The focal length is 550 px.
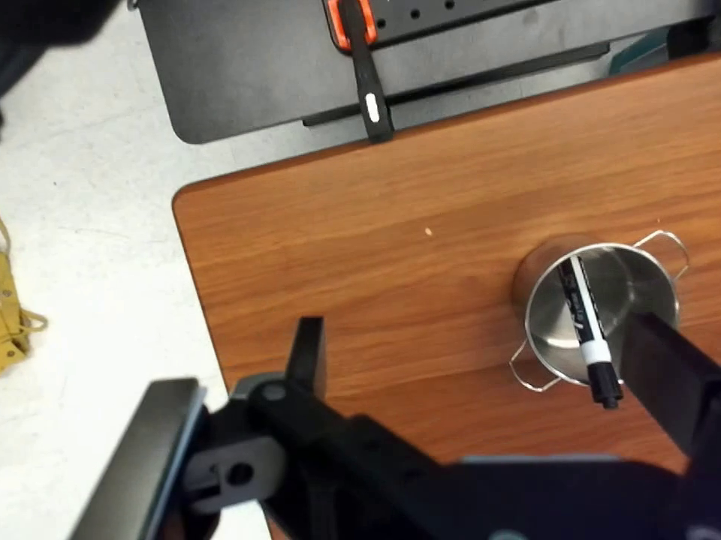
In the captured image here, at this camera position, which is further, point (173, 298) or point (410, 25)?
point (173, 298)

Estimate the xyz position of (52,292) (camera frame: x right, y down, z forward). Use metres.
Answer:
(-0.733, 0.053, 1.340)

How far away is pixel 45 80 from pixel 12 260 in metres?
0.426

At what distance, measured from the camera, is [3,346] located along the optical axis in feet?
4.303

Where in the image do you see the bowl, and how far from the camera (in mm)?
(640, 280), 394 mm

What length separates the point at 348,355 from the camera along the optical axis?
1.469 feet

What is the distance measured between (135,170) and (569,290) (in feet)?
3.704

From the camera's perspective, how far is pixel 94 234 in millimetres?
1305

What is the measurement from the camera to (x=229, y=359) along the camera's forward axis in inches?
18.03

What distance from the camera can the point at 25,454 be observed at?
142.5 centimetres

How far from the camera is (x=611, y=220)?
0.409 m

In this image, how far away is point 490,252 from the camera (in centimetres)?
42.2

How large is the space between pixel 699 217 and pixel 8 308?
4.656 ft

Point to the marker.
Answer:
[586, 315]

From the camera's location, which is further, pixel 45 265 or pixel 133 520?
pixel 45 265

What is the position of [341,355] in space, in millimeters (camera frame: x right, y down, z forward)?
(-15, 69, 449)

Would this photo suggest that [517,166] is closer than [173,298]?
Yes

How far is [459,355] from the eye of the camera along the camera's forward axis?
0.439m

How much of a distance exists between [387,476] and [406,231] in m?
0.350
